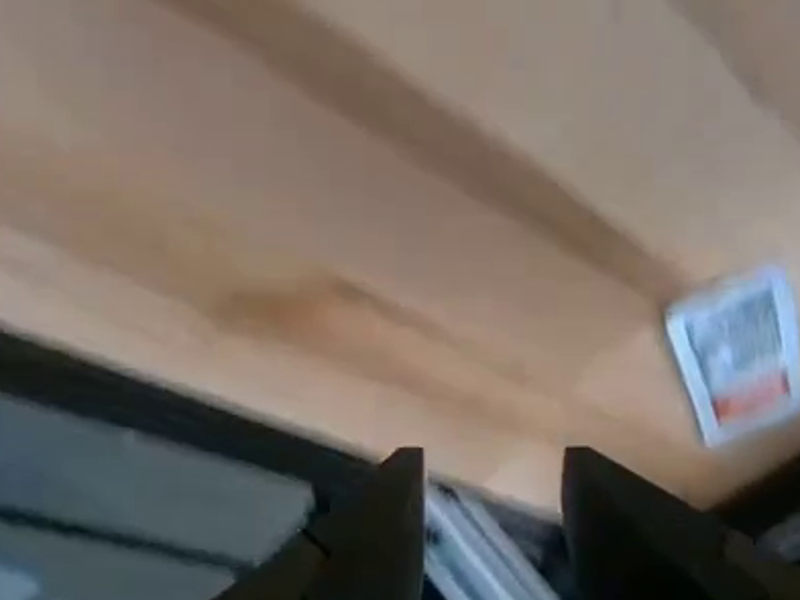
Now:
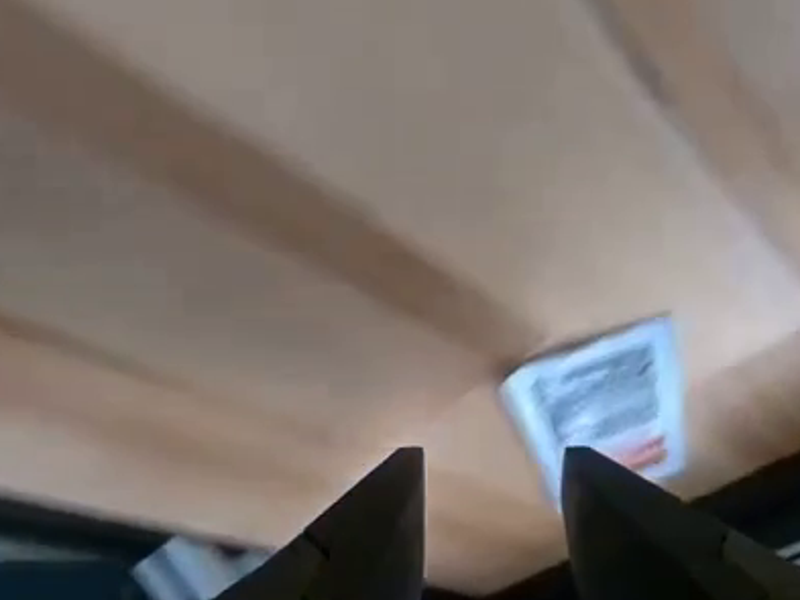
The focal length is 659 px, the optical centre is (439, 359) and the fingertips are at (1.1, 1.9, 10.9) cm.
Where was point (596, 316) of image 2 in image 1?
[729, 262]
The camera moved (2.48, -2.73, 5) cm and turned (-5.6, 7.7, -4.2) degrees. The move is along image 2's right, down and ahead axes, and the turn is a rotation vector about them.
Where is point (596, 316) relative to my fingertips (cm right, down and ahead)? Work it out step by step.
Match in image 1: (729, 262)
Lens distortion: small
Corrected for the turn = (729, 262) rotated by (5.6, -7.7, 4.2) degrees = (641, 219)
Parallax in y = 219 - 316 = -97 px
Pixels from centre = 219 - 359 = -140 px
Depth = (focal length * move down - pixels from centre * move ahead) / parallax = (659 * (-2.73) - (-140) * 5) / (-97) = (-1799.07 - (-700)) / (-97) = -1099.07 / (-97) = 11.3 cm
Right of the camera = (x - centre x) * depth / focal length = (596 - 439) * 11.3 / 659 = 2.7 cm
Down from the camera = (y - centre y) * depth / focal length = (316 - 359) * 11.3 / 659 = -0.7 cm
Offset = (right, down, depth) - fingertips = (2.7, -0.7, 11.3) - (1.1, 1.9, 10.9) = (1.6, -2.6, 0.4) cm
Between the fingers? no
